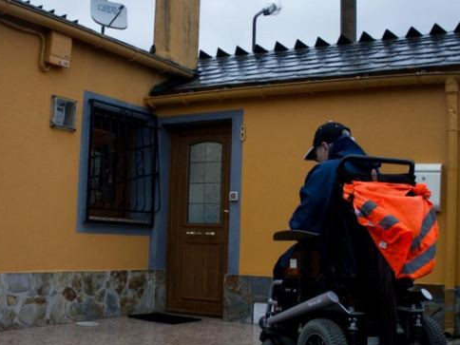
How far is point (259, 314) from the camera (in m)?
7.934
